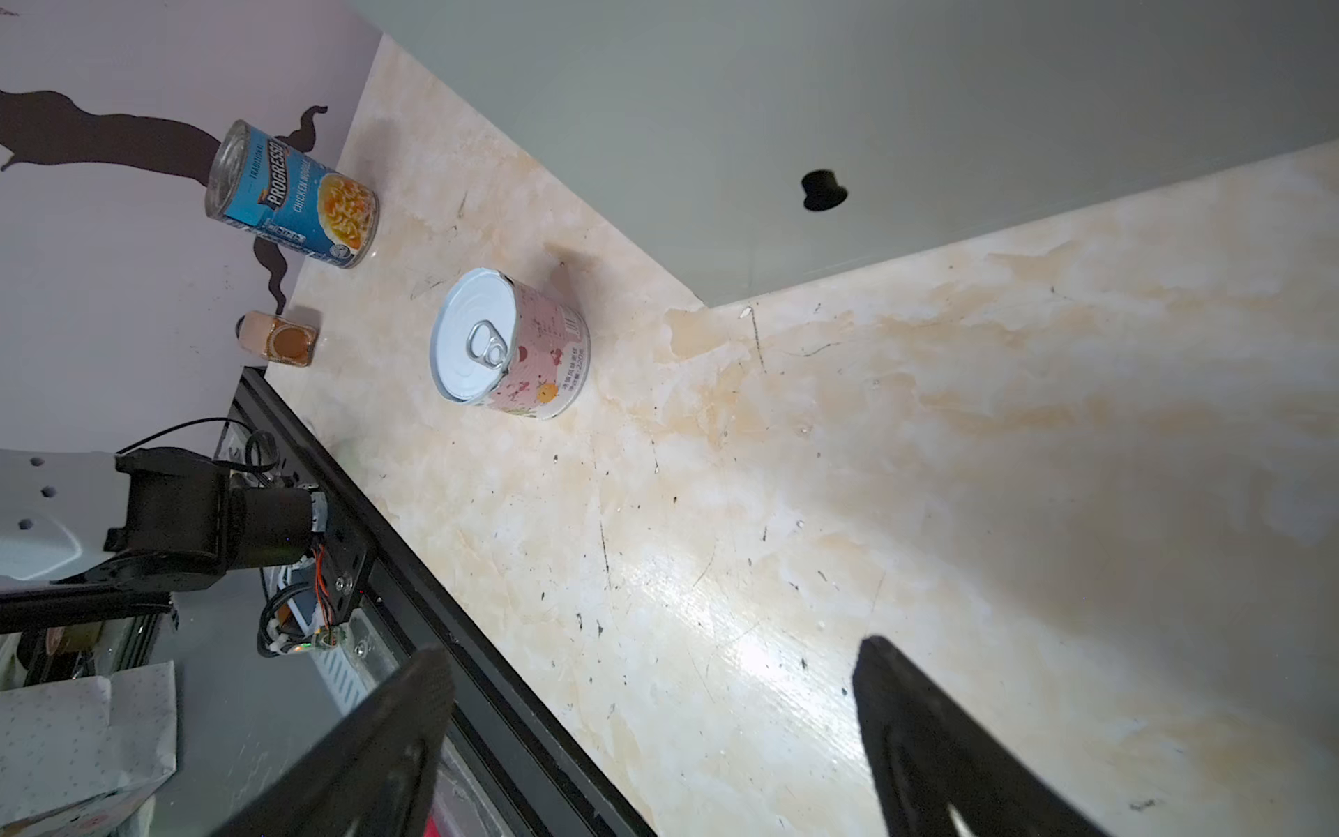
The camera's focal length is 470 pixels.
With the gripper opened to 100mm, will the blue-labelled can at <290, 196> fit between the fingers?
Answer:
Yes.
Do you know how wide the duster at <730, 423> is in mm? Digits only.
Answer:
Not visible.
